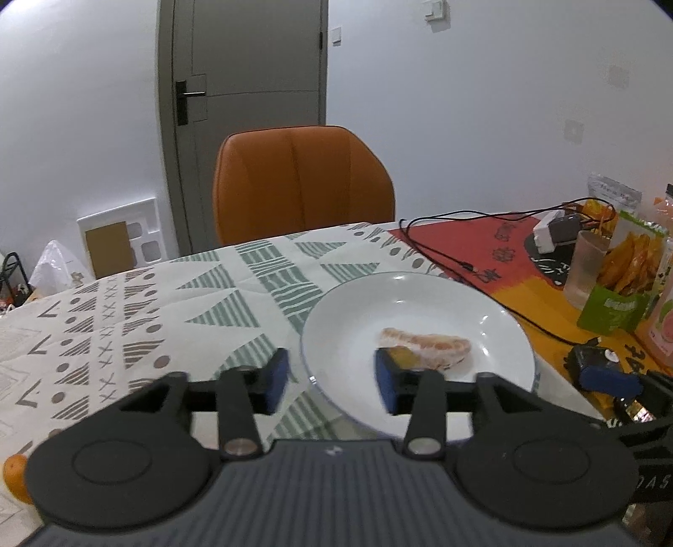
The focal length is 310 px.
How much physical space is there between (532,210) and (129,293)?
923mm

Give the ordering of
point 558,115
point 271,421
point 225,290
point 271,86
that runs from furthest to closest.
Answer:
point 271,86, point 558,115, point 225,290, point 271,421

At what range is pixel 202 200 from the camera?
150.9 cm

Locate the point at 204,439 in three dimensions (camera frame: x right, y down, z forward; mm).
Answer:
(-97, 120, 200)

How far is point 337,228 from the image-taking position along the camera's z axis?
1.750 ft

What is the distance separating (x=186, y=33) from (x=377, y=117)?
1.037 metres

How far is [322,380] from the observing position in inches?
8.59

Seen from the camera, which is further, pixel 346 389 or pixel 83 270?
pixel 83 270

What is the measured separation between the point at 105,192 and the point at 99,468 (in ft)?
5.527

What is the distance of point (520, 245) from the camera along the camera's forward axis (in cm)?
52.7

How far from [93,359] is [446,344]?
0.352m

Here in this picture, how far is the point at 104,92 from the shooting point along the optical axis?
0.980 m

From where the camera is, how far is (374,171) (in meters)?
0.777

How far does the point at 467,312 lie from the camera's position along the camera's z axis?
304 mm

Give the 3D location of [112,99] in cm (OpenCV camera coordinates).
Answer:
(-105.1, -86.6, 102.3)

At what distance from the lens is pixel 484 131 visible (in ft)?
2.572

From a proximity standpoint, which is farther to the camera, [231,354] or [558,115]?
[558,115]

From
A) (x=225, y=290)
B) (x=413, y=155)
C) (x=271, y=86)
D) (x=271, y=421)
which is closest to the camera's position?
(x=271, y=421)

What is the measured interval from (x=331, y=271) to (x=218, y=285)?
5.75 inches

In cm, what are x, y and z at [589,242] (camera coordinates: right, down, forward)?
(34.5, -5.1, 31.3)

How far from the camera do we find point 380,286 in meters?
0.326

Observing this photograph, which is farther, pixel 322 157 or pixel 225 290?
pixel 322 157

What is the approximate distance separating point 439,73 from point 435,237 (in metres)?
0.720
